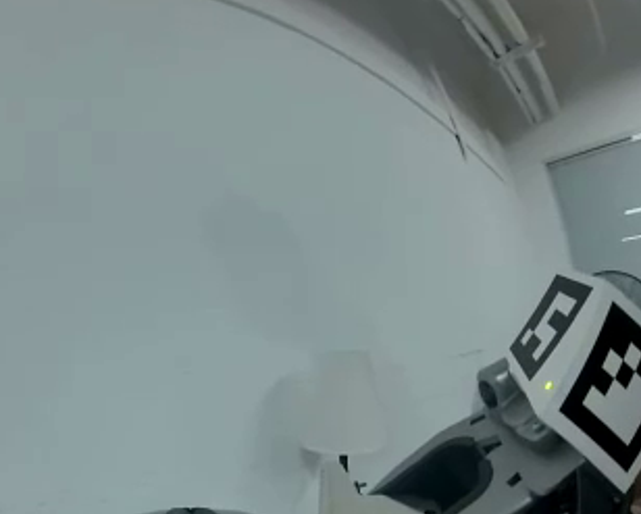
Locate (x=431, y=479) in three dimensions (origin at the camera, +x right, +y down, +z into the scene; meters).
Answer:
(0.090, 0.145, 0.195)

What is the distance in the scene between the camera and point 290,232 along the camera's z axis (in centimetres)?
71.7

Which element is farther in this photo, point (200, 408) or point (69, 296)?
point (200, 408)

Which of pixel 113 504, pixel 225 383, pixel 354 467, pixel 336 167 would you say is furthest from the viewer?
pixel 336 167

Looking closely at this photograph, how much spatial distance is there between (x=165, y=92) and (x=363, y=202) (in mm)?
574

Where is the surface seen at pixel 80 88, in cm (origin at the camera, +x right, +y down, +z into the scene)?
(-40.6, -36.1, 48.3)

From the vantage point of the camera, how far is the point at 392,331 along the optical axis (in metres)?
0.882

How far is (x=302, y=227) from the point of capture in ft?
2.459

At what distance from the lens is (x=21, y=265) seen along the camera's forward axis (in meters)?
0.324

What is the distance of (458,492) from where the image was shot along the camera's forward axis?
0.180m

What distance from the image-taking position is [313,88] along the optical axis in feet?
3.257

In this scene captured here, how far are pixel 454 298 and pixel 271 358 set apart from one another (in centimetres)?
87.5

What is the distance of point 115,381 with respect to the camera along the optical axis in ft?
1.205

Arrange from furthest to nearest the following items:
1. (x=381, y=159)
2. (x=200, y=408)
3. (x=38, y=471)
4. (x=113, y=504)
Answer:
(x=381, y=159)
(x=200, y=408)
(x=113, y=504)
(x=38, y=471)

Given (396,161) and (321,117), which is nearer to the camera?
(321,117)

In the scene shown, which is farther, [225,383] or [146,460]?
[225,383]

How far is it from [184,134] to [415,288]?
2.522 feet

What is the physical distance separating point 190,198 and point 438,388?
91.9cm

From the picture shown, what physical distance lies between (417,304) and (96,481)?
958 millimetres

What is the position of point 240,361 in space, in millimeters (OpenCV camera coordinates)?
(-136, 184, 533)

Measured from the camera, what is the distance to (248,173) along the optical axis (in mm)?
689

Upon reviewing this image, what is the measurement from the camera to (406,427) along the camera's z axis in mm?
841
